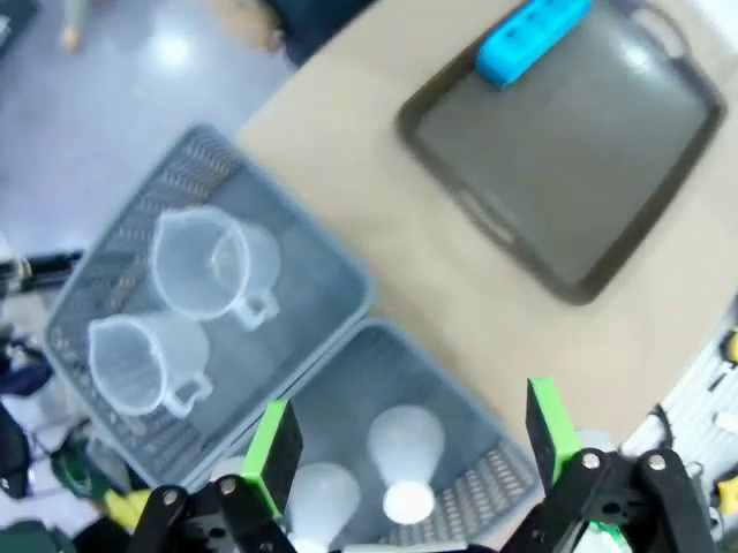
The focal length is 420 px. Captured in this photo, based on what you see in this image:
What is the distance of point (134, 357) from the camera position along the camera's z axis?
17.04 inches

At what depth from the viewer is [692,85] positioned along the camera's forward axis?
402mm

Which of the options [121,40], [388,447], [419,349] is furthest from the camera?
[121,40]

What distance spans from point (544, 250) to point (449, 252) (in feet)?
0.351

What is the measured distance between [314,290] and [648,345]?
405 millimetres

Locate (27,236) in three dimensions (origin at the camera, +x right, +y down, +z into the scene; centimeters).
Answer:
(-160.7, -21.6, 147.9)

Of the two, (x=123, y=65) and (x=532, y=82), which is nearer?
(x=532, y=82)

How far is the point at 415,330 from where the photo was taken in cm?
44.7

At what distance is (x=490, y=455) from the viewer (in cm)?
43.2

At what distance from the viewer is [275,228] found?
0.446 m

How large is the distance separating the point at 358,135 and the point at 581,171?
0.256 metres

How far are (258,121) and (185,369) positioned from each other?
11.27 inches

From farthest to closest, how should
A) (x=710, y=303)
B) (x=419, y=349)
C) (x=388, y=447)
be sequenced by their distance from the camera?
(x=710, y=303) > (x=388, y=447) > (x=419, y=349)

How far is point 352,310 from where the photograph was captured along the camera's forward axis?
44.2 cm

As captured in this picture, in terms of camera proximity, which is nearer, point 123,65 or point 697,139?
point 697,139

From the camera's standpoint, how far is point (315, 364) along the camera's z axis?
323mm

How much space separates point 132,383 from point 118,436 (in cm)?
7.0

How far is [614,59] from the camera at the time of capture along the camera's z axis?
41.0cm

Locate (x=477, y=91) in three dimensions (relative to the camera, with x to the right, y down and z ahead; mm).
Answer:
(121, -215, 426)

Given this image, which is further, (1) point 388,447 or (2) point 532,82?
(2) point 532,82

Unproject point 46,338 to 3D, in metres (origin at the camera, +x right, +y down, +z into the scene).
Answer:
(-0.343, 0.058, 0.346)

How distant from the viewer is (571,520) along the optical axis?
7.3cm

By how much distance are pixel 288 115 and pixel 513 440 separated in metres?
0.406
